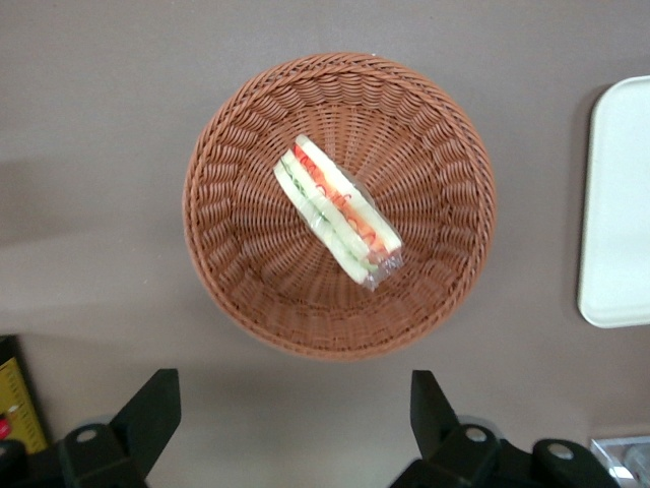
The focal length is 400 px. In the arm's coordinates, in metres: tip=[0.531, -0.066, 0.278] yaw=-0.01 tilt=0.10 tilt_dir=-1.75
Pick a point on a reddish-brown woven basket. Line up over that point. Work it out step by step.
Reddish-brown woven basket: pixel (382, 121)
Where the gripper would land: (318, 235)
Offset right in the image ≈ 0.064 m
Offset up in the image ≈ 0.113 m
Image right, in the arm's axes = (cos(yaw), sin(yaw)) = (cos(-0.01), sin(-0.01)) = (1.000, -0.010)
Image up, in the arm's axes = (-sin(yaw), cos(yaw)) = (0.010, 1.000)
Move = offset right · image right + offset up · image up = 0.064 · (1.000, -0.010) + 0.113 · (0.010, 1.000) = (0.065, 0.112) m
Goal = tip + move = (0.531, -0.066) + (0.065, 0.112) = (0.596, 0.046) m
Distance to move = √(0.065² + 0.112²) = 0.129 m
Already lined up (within 0.02 m)? 0.129 ≥ 0.02, so no
